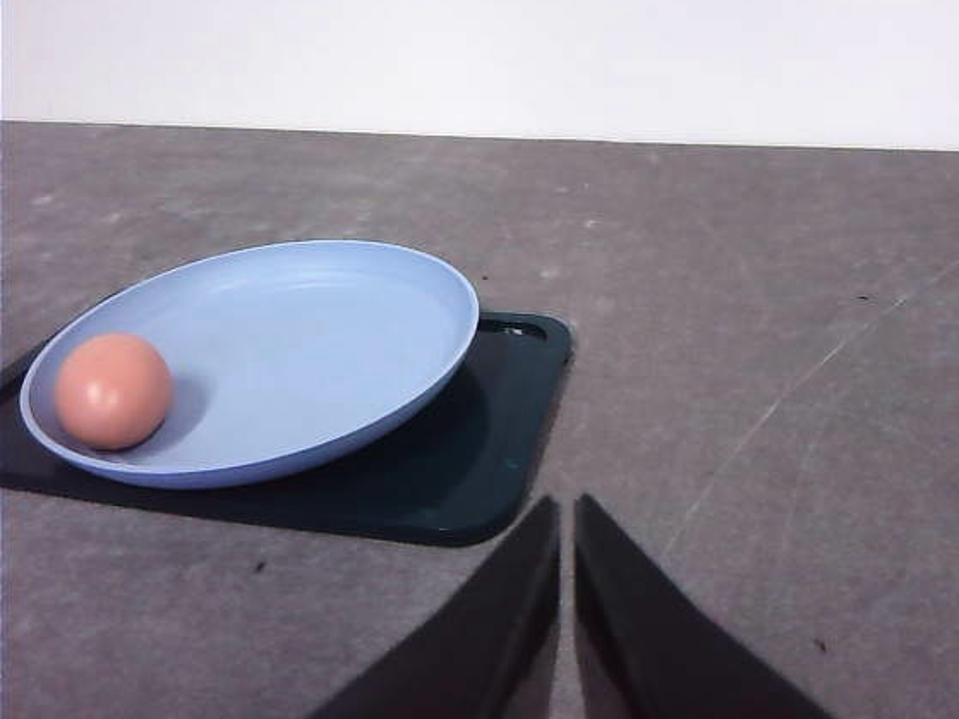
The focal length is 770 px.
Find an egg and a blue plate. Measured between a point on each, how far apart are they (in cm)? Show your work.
Egg: pixel (112, 390), depth ≈ 31.2 cm
Blue plate: pixel (302, 350), depth ≈ 38.8 cm
Offset in the image plane ≈ 5.2 cm
Depth offset = 38.8 - 31.2 = 7.6 cm
Straight-line distance = √(offset in the image plane² + depth offset²) = √(5.2² + 7.6²) = 9.2 cm
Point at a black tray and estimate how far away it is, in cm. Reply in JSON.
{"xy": [443, 481], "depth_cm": 31.3}
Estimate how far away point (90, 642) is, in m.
0.255
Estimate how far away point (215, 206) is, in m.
0.586
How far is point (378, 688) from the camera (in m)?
0.071
